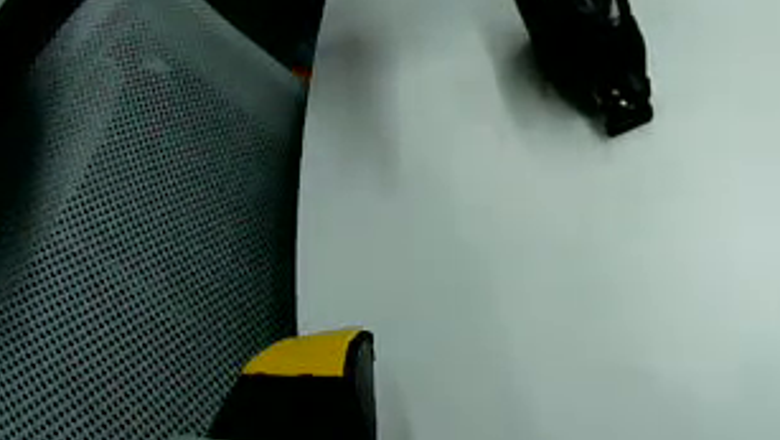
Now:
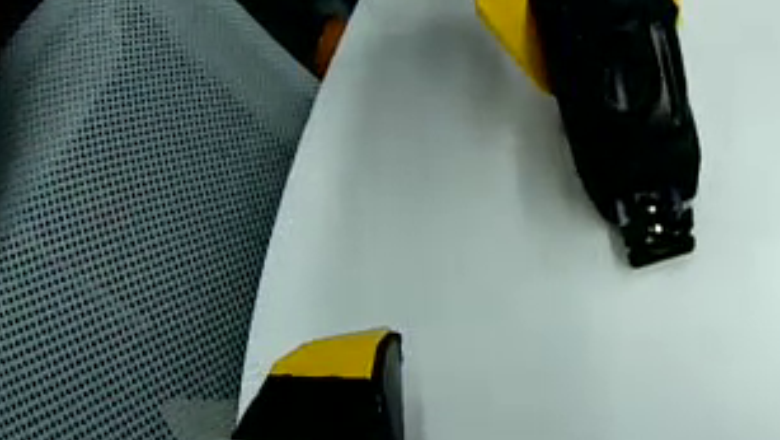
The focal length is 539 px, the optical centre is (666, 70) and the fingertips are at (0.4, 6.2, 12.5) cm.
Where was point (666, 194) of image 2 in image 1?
[626, 79]
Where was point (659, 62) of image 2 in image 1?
out of view
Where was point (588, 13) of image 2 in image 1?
out of view
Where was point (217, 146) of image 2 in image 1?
[227, 145]
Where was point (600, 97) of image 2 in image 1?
[571, 4]
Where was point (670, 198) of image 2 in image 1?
[629, 81]
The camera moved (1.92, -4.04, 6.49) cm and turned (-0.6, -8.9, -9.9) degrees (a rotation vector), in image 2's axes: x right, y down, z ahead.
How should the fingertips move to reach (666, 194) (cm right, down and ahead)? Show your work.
Same point in image 1: (626, 79)
Lens distortion: small
Corrected for the turn = (626, 79) rotated by (0.6, 8.9, 9.9) degrees = (709, 74)
Parallax in y = 74 - 194 = -120 px
Pixels from centre = 74 - 70 = 4 px
Depth = (focal length * move down - pixels from centre * move ahead) / parallax = (539 * (-4.04) - 4 * 6.49) / (-120) = (-2177.56 - 25.96) / (-120) = -2203.52 / (-120) = 18.4 cm
Right of the camera = (x - centre x) * depth / focal length = (666 - 666) * 18.4 / 539 = 0.0 cm
Down from the camera = (y - centre y) * depth / focal length = (194 - 70) * 18.4 / 539 = 4.2 cm
From the fingertips = (right, down, depth) - fingertips = (0.0, 4.2, 18.4) - (0.4, 6.2, 12.5) = (-0.4, -2.0, 5.9) cm
Between the fingers? no
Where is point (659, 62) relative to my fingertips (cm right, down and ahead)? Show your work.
Same point in image 1: out of view, so can't triangulate
Estimated depth ≈ 17.1 cm
Right of the camera = (x - centre x) * depth / focal length = (659 - 666) * 17.1 / 539 = -0.2 cm
Down from the camera = (y - centre y) * depth / focal length = (62 - 70) * 17.1 / 539 = -0.3 cm
From the fingertips = (right, down, depth) - fingertips = (-0.2, -0.3, 17.1) - (0.4, 6.2, 12.5) = (-0.6, -6.5, 4.6) cm
Between the fingers? no
